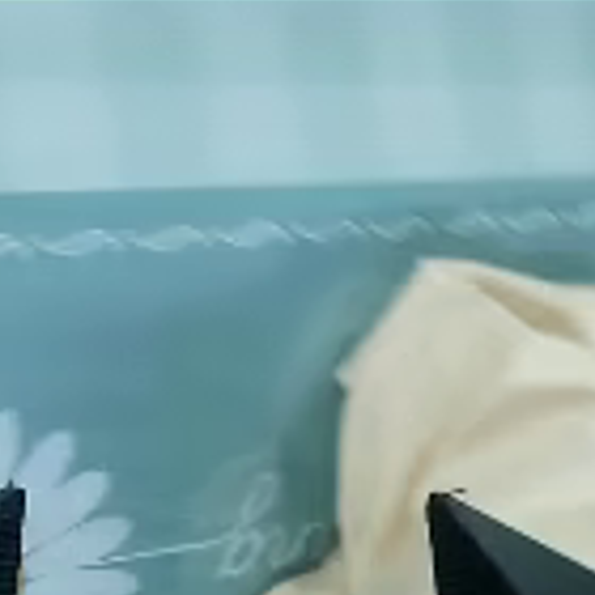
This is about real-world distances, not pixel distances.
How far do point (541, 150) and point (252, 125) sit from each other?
143mm

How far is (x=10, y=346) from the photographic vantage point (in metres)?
0.346

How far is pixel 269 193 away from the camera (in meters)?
0.400

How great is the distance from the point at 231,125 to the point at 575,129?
0.566 feet

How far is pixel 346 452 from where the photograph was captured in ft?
1.315

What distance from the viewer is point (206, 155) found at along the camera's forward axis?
38.9 centimetres

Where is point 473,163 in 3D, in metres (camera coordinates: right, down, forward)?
(0.075, -0.057, 0.449)

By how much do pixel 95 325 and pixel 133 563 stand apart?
8.7 centimetres

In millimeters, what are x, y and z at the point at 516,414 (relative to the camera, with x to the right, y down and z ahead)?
(83, 45, 391)

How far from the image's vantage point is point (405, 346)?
0.408 metres

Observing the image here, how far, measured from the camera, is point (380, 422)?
398 millimetres

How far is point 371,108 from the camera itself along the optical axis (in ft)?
1.399

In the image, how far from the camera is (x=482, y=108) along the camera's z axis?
1.487ft

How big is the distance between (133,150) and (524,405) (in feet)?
0.574

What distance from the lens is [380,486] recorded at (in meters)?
0.391

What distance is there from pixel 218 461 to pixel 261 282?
71mm

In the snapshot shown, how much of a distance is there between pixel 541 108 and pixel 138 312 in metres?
0.213

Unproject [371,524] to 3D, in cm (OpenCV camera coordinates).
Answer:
(2.9, 8.7, 38.8)
